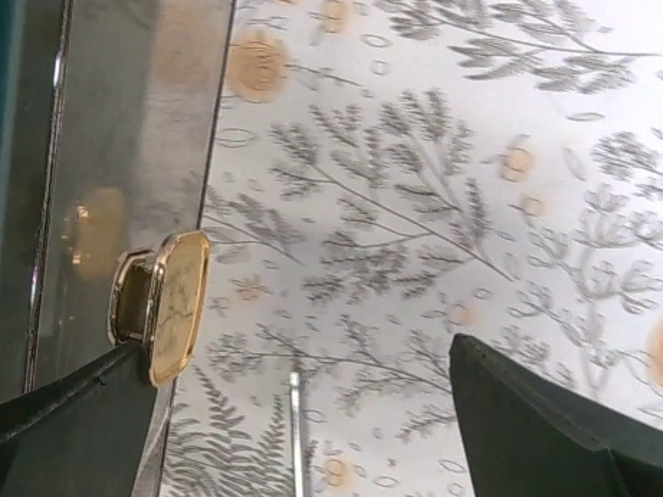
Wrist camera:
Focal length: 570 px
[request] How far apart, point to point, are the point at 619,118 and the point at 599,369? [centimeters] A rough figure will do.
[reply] About 10 cm, straight-line.
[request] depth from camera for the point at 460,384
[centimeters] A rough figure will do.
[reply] Depth: 14 cm.
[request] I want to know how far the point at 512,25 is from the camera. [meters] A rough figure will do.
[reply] It's about 0.23 m away.
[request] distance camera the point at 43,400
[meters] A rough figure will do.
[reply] That's 0.09 m.
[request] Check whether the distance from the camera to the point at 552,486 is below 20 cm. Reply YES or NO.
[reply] YES.
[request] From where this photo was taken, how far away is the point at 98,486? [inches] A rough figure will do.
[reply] It's 4 in away.
